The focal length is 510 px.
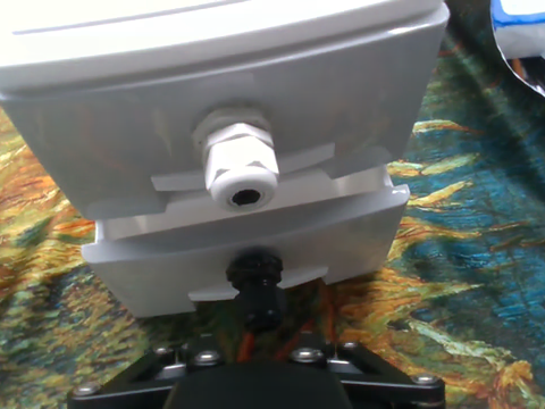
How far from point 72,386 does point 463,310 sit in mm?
242

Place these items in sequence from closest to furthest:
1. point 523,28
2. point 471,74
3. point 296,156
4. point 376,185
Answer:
point 296,156 → point 376,185 → point 523,28 → point 471,74

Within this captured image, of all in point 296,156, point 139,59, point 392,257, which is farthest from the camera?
point 392,257

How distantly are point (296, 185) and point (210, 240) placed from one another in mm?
51

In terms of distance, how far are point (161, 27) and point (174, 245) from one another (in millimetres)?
113

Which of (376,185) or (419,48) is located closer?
(419,48)

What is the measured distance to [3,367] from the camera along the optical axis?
311 mm

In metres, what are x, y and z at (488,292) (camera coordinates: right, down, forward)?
(0.136, 0.055, 0.327)

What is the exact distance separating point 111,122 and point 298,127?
7.5 centimetres

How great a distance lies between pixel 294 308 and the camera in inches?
12.94

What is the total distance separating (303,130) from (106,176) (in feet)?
0.286

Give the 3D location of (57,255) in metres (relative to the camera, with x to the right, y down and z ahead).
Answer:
(-0.146, 0.034, 0.349)

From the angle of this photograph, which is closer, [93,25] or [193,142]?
[93,25]

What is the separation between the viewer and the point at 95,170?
216 mm

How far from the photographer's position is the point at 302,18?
0.585 feet

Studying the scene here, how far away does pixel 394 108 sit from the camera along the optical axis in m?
0.224

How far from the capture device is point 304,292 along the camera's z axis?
1.093ft

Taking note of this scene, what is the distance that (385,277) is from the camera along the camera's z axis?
0.337 meters

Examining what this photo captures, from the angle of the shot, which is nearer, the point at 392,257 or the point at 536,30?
the point at 392,257

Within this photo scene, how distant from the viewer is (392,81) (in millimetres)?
207

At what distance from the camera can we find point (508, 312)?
0.320 meters

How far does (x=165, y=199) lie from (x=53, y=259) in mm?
149

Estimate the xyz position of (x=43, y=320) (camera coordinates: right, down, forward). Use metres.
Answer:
(-0.146, 0.074, 0.329)
